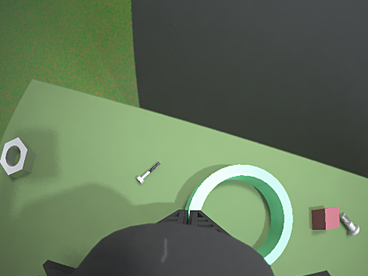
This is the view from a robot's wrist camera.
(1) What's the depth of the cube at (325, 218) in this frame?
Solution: 0.164 m
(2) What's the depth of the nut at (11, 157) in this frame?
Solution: 0.160 m
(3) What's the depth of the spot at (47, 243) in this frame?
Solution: 0.147 m
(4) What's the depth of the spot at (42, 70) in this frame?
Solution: 1.202 m
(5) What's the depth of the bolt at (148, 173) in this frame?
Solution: 0.178 m
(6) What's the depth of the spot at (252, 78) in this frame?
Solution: 0.550 m
